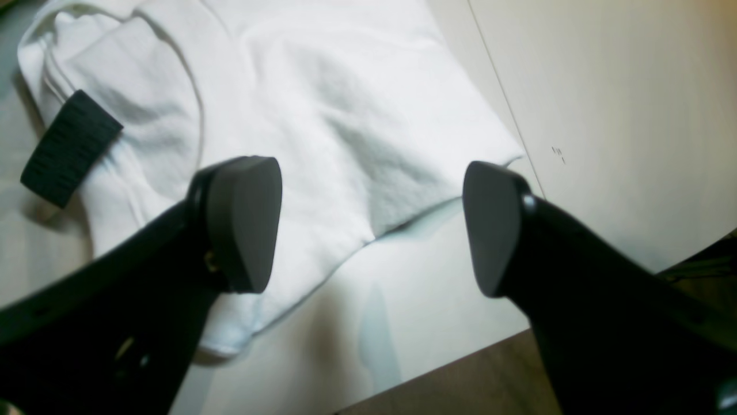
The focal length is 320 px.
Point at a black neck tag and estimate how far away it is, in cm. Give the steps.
Location: (68, 146)
Edge pixels: (35, 193), (100, 107)
Apparent size = √((100 − 35)² + (193 − 107)²) = 108 px
Physical size ≈ 4.5 cm
Depth = focal length × physical size / apparent size = 320 × 4.5 / 108 = 13.3 cm
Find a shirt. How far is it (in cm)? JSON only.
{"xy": [322, 115], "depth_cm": 18.6}
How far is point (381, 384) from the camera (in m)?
0.18
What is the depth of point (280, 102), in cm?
17.6
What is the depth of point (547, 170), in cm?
25.4
